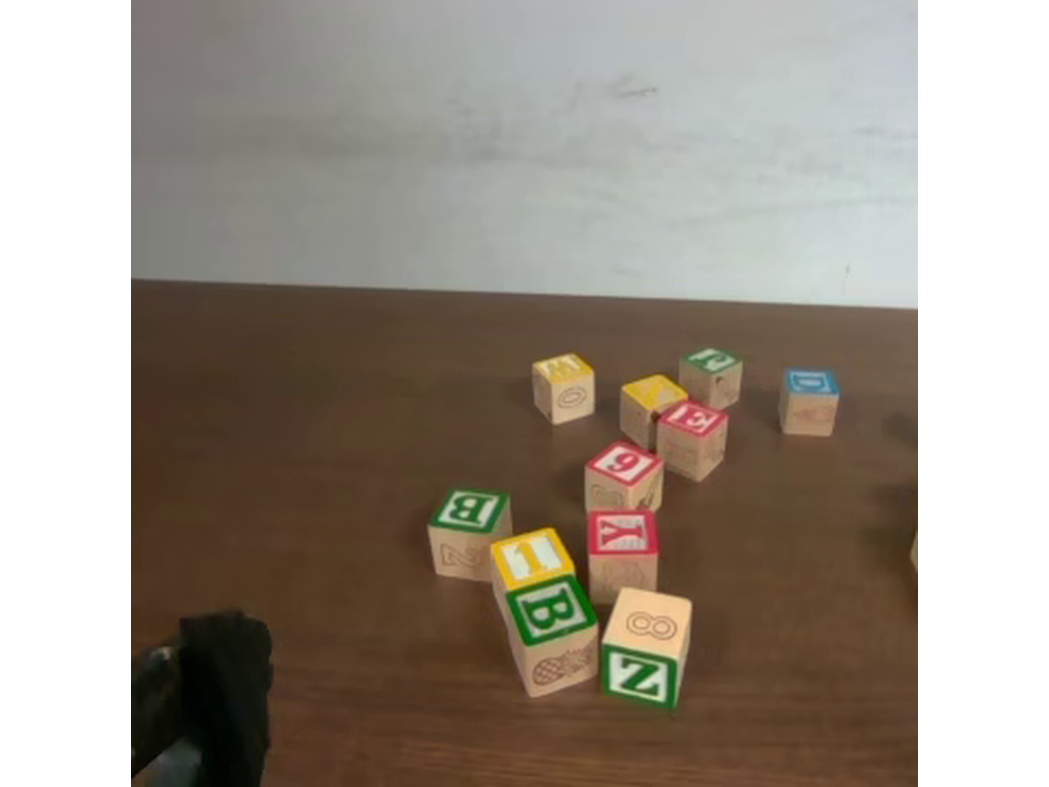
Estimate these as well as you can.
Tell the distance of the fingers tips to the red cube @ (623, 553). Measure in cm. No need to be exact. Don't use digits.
Twenty-two centimetres.
